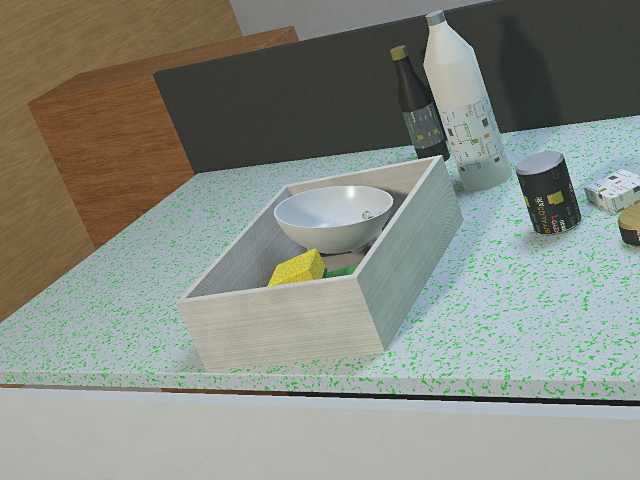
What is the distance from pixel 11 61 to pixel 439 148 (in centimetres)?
259.4

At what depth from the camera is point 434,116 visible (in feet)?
7.085

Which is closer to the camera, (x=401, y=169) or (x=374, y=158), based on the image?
(x=401, y=169)

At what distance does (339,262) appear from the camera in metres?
1.912

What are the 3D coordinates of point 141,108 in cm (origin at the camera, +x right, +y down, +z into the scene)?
(-46.8, -34.5, 301.5)

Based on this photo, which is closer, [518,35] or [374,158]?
[518,35]

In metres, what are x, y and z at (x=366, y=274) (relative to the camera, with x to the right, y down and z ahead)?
(0.063, 0.047, 1.562)

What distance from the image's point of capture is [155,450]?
58.15 inches

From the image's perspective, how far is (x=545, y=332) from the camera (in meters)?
1.474

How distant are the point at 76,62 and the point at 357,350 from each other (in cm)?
322.5

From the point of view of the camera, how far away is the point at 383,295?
1.598 m

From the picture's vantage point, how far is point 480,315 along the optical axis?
62.09 inches

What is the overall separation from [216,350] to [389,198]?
380mm

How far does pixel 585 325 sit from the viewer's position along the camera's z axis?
1.455m

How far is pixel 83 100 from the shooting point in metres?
3.117

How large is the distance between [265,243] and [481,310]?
0.450 m

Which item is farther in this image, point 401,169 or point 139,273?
point 139,273
